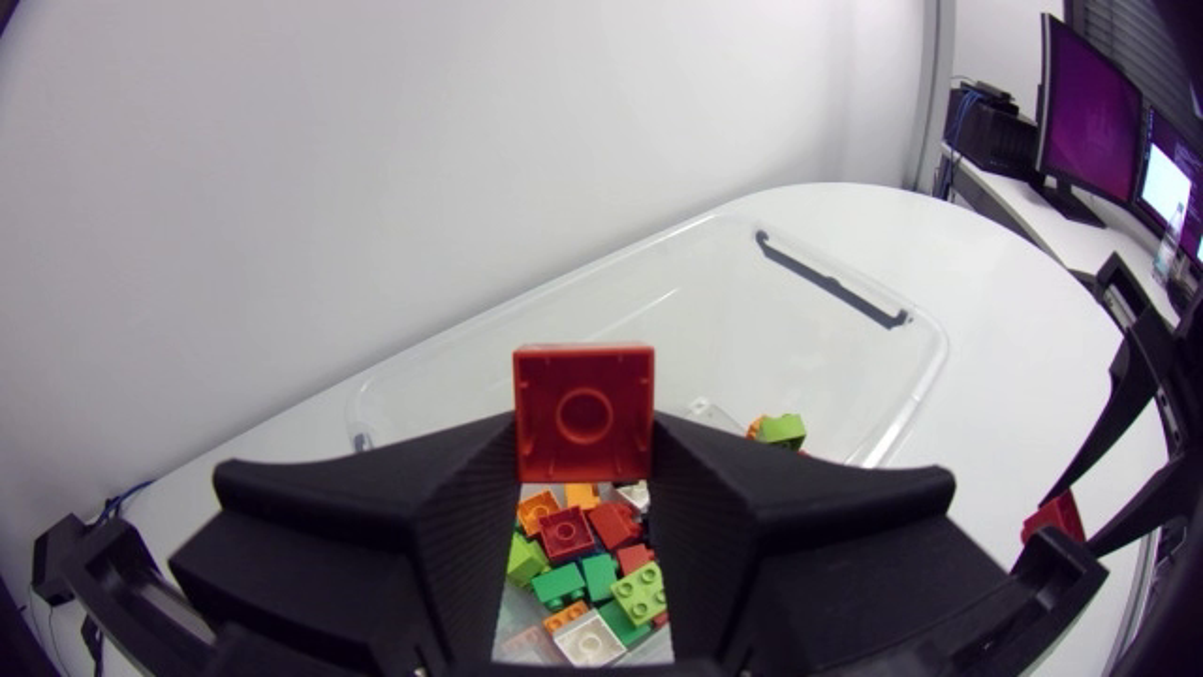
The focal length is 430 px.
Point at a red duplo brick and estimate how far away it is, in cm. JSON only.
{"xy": [585, 409], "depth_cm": 9.6}
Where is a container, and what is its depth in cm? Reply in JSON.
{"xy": [850, 324], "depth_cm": 23.1}
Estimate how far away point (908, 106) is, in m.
0.995
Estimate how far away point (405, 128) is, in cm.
37.5
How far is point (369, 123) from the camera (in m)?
0.351
